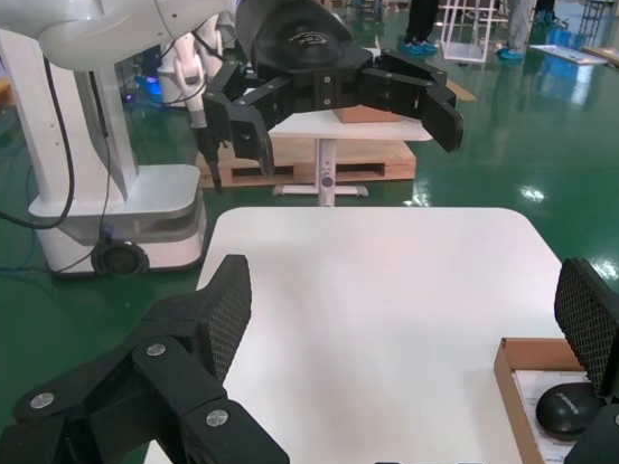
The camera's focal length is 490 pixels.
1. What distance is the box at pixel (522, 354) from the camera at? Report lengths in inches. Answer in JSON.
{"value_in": 21.3}
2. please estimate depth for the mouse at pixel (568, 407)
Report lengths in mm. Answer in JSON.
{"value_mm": 485}
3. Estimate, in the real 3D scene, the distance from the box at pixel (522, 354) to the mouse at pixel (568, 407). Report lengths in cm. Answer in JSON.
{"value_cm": 7.6}
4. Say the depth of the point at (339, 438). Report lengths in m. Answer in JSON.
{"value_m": 0.519}
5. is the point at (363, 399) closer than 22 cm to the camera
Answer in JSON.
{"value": false}
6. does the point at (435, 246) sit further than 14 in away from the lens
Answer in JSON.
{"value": true}
